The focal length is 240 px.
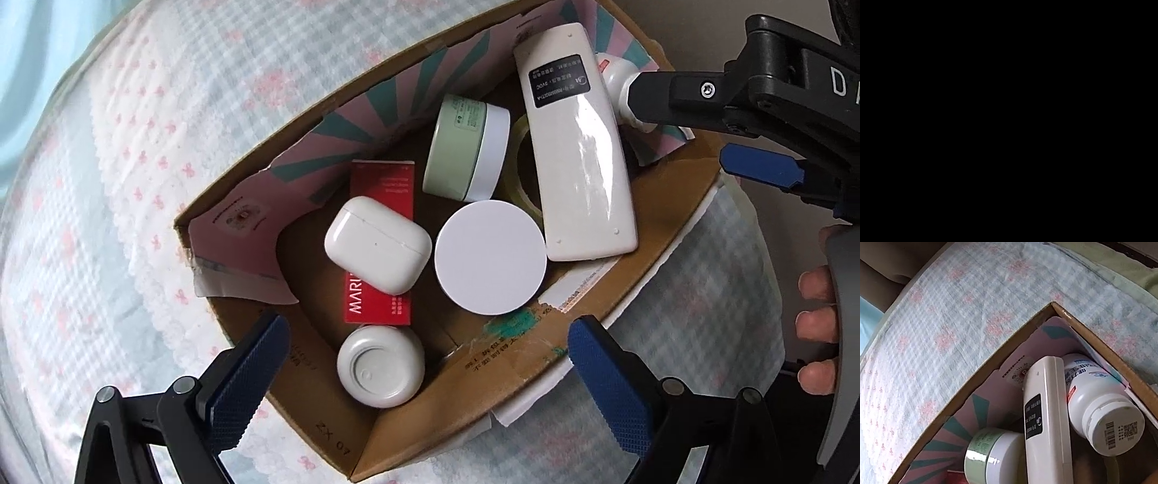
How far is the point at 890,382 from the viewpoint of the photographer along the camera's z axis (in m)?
0.46

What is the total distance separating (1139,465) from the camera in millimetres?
170

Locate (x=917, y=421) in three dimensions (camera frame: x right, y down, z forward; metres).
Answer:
(-0.157, 0.087, 0.372)

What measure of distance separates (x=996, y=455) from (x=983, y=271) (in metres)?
0.33

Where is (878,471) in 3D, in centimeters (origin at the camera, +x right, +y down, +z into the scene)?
(-28.8, 19.9, 41.2)

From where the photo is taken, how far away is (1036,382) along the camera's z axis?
0.18 m

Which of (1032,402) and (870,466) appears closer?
(1032,402)

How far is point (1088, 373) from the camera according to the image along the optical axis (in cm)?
16.2

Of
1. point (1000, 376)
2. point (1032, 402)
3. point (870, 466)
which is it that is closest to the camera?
point (1032, 402)

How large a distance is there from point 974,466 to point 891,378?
350 mm

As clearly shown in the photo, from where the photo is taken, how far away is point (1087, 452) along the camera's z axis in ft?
0.68

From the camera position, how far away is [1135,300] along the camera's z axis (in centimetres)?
23.7

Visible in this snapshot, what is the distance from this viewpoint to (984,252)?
0.43 m

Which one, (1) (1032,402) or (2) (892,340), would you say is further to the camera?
(2) (892,340)

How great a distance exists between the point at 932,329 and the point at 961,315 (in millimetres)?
70

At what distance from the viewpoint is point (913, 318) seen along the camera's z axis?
19.28 inches

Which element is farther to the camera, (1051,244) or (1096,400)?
(1051,244)

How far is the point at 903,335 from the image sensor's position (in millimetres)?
492

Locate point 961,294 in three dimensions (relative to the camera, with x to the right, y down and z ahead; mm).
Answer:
(-89, -127, 415)

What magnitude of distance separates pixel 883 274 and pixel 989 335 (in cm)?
48.6

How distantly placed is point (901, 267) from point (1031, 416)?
0.63 meters

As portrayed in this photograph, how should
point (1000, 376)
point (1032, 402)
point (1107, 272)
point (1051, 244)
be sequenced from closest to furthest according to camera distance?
point (1032, 402) < point (1000, 376) < point (1107, 272) < point (1051, 244)

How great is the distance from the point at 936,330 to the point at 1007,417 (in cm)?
24.8
